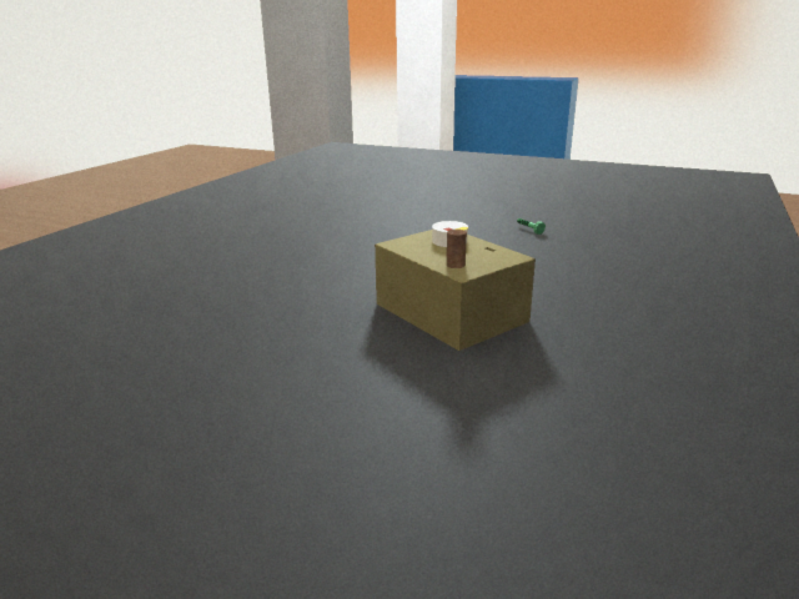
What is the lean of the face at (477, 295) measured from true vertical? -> 0 degrees
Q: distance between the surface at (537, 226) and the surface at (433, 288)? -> 26.9 cm
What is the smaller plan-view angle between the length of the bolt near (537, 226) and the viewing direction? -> 32 degrees
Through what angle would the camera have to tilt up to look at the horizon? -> 25 degrees
